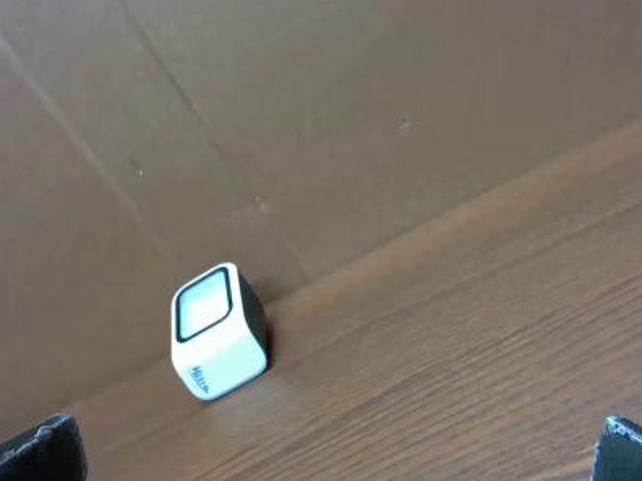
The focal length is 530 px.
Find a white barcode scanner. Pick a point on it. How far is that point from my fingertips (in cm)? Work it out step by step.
Where the fingertips would meet: pixel (336, 445), depth ≈ 9.5 cm
White barcode scanner: pixel (221, 358), depth ≈ 52.9 cm
Ahead = object depth - fingertip depth = 52.9 - 9.5 = 43.4 cm
Right of the fingertips ≈ -11.6 cm
Down from the fingertips ≈ 7.2 cm
Distance = √(ahead² + right² + down²) = √(43.4² + (-11.6)² + 7.2²) = 45.5 cm
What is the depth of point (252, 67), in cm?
56.9
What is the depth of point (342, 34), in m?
0.550
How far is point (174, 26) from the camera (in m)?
0.554
